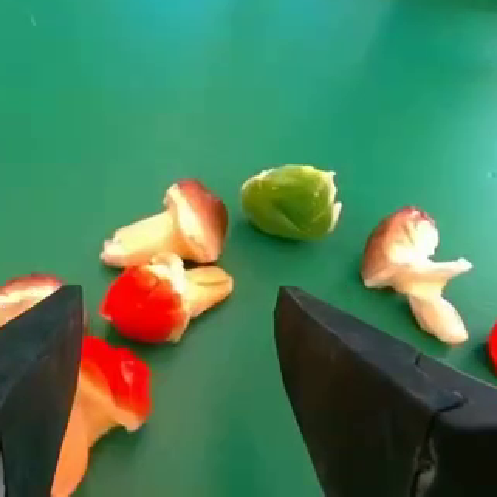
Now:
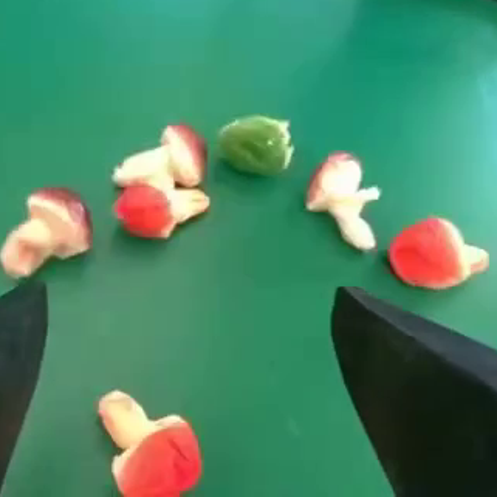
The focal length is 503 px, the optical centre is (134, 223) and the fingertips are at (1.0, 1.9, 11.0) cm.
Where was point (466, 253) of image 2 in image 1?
out of view
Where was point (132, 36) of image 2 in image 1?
[124, 69]
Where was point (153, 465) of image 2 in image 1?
out of view
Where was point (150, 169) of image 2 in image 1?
[151, 242]
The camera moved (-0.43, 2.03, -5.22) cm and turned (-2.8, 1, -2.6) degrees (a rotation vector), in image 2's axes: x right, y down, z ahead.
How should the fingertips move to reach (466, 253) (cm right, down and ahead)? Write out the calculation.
Same point in image 1: out of view, so can't triangulate
Estimated depth ≈ 18.2 cm
Right of the camera ≈ 12.2 cm
Down from the camera ≈ 1.1 cm
From the fingertips = (right, down, depth) − fingertips = (12.2, 1.1, 18.2) − (1.0, 1.9, 11.0) = (11.2, -0.8, 7.2) cm
Between the fingers? no
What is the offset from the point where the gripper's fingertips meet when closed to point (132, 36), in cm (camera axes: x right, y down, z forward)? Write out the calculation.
Same point in image 1: (124, 69)
Lens distortion: small
With the camera's turn undone = (124, 69) rotated by (2.8, -1, 2.6) degrees = (123, 41)
Shift in x = 123 − 132 = -9 px, too small to triangulate
Estimated depth ≈ 26.2 cm
Right of the camera = (x − centre x) × depth / focal length = (132 − 134) × 26.2 / 503 = -0.1 cm
Down from the camera = (y − centre y) × depth / focal length = (36 − 223) × 26.2 / 503 = -9.7 cm
From the fingertips = (right, down, depth) − fingertips = (-0.1, -9.7, 26.2) − (1.0, 1.9, 11.0) = (-1.1, -11.6, 15.2) cm
Between the fingers? no
